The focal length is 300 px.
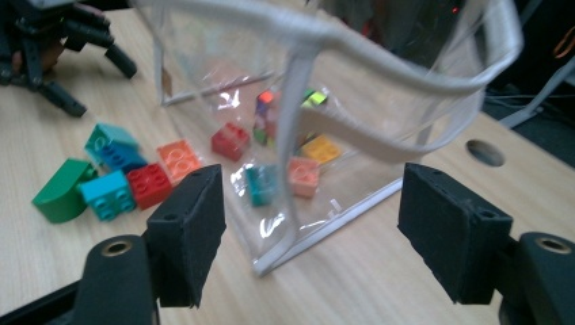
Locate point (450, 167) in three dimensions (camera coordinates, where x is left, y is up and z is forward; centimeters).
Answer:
(-19.9, -0.6, 35.7)

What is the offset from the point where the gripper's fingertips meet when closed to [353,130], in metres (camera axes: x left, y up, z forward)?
(-0.021, 0.021, 0.022)

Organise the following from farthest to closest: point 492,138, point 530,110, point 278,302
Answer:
1. point 530,110
2. point 492,138
3. point 278,302

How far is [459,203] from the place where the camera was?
0.235 ft

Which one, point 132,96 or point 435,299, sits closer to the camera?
point 435,299

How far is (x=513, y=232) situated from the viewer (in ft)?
0.992

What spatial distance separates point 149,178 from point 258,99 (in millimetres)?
127

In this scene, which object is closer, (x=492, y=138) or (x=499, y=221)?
(x=499, y=221)

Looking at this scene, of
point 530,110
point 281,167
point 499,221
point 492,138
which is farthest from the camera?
point 530,110

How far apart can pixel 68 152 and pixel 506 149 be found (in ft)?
1.724

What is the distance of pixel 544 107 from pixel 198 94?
2.117m

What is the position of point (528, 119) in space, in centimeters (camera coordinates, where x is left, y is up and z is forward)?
(-136.6, 24.3, 166.0)

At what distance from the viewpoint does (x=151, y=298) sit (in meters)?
0.051

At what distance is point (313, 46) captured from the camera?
102 millimetres

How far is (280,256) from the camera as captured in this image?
229 millimetres

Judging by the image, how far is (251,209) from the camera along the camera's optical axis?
27.9 centimetres

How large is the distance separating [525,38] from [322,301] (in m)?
2.100

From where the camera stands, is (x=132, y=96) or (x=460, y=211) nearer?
(x=460, y=211)

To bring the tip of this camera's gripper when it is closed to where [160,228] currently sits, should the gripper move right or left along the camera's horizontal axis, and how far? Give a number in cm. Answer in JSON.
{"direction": "left", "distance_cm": 3.7}

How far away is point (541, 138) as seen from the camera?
5.107 feet

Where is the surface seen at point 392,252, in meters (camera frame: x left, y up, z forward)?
(-0.096, -0.082, 0.269)

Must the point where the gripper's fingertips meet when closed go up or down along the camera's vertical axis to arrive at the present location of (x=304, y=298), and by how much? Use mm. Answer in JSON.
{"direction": "down", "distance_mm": 101}

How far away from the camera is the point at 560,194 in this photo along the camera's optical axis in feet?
1.149

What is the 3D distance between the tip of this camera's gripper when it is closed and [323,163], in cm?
19.8

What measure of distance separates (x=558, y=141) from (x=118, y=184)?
6.749ft

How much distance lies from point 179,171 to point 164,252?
0.215 m

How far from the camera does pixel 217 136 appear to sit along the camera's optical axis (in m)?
0.308
